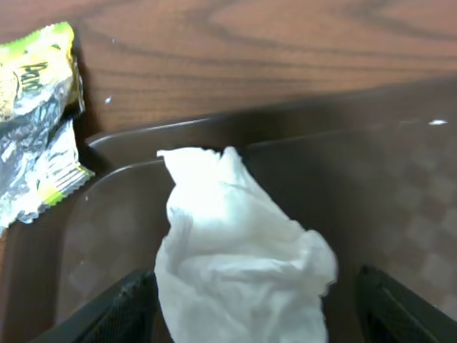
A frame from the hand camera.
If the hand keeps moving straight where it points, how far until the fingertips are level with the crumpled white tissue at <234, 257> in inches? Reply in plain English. 0.8 inches ahead.
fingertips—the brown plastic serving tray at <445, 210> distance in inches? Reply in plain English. About 4.2 inches.
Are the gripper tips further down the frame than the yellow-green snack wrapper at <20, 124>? Yes.
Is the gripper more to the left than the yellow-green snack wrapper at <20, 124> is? No
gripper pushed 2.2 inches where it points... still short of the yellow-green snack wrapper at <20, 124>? Yes
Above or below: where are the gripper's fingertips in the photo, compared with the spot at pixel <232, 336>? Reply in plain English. In the photo, the gripper's fingertips are above the spot at pixel <232, 336>.
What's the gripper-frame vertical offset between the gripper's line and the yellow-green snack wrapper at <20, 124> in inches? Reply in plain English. Offset is 1.1 inches up.
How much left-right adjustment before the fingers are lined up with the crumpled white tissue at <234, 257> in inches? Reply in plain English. It's 0.3 inches to the left.
